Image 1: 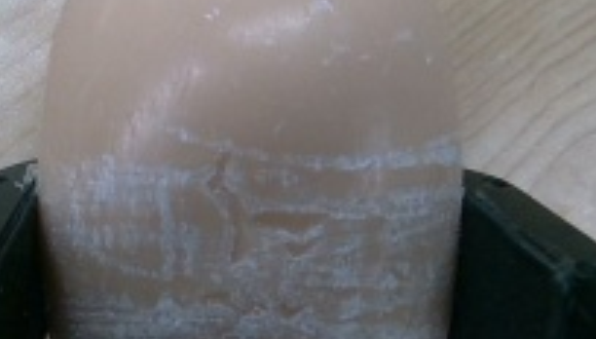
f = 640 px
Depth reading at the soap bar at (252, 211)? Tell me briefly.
67 mm from the camera.
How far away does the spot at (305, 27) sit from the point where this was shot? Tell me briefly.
66 mm.
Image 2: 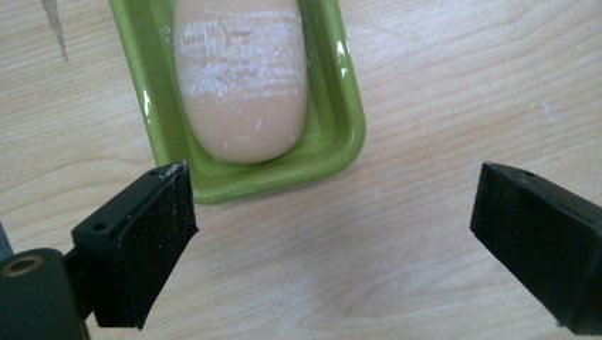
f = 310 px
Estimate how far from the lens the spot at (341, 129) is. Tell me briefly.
Roughly 137 mm.
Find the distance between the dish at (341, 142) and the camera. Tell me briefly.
Maybe 133 mm.
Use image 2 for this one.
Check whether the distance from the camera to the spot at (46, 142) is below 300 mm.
yes
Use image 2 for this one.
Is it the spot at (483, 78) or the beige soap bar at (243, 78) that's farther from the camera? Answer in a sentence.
I'd go with the spot at (483, 78).
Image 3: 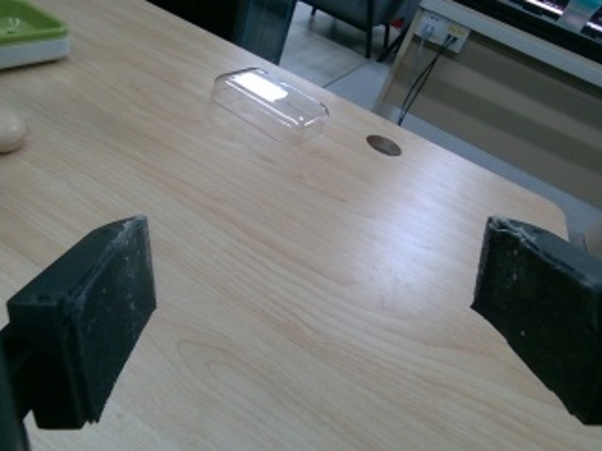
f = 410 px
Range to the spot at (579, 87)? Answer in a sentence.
The depth is 1286 mm.
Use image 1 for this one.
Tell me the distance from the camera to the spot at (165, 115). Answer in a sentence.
It's 65 mm away.
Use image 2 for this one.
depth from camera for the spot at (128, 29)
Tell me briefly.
Close to 125 mm.
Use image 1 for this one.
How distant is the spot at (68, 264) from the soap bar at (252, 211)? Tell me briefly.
Just about 23 mm.
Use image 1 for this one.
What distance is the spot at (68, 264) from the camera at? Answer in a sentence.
Its depth is about 71 mm.
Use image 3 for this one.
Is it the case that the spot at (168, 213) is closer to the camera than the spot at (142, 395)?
no
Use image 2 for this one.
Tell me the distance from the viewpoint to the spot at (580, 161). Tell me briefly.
Roughly 163 mm from the viewpoint.
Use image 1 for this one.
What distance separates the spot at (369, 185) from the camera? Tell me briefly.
69 mm from the camera.
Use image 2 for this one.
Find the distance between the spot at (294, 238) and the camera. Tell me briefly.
173 mm from the camera.
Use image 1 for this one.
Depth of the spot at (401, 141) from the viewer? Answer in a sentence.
The depth is 70 mm.
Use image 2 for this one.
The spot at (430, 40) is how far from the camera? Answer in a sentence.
Its depth is about 158 mm.
